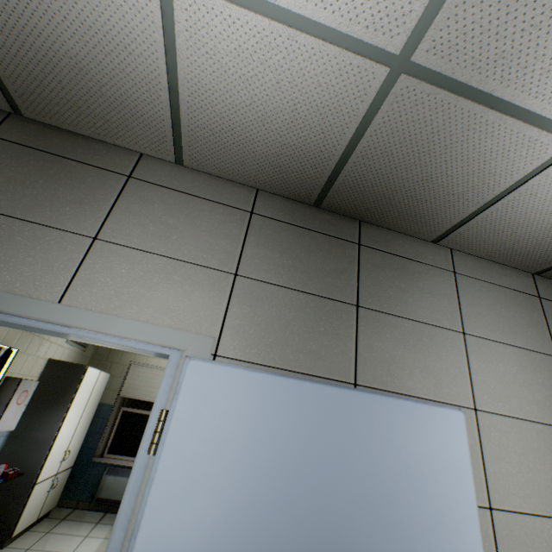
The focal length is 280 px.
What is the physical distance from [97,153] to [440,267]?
2563 millimetres

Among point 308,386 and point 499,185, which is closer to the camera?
point 308,386

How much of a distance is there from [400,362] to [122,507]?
157 centimetres

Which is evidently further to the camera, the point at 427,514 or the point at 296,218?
the point at 296,218

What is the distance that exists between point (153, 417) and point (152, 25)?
1755 millimetres

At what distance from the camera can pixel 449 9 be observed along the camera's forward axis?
1.02 meters

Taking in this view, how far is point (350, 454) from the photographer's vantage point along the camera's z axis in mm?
1267

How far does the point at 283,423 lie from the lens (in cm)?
128

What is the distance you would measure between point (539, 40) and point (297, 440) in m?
1.89

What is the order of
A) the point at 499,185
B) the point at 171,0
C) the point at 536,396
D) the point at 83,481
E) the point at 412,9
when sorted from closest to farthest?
the point at 412,9
the point at 171,0
the point at 499,185
the point at 536,396
the point at 83,481

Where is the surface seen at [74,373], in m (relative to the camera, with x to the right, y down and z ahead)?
(-3.01, 1.45, 4.12)

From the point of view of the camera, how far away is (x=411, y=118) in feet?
4.54

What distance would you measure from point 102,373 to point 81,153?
433 centimetres

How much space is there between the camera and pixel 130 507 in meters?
1.13

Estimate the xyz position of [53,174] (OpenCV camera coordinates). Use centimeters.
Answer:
(-134, -61, 166)

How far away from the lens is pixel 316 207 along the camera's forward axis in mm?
2072

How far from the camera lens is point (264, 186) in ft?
6.41

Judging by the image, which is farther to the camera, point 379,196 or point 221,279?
point 379,196

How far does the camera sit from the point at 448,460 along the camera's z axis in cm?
133

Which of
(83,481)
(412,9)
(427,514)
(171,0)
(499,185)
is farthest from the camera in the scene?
(83,481)

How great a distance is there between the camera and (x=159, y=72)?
138cm

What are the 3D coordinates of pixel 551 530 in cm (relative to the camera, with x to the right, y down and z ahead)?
(152, 140, 152)

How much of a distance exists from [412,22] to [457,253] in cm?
171
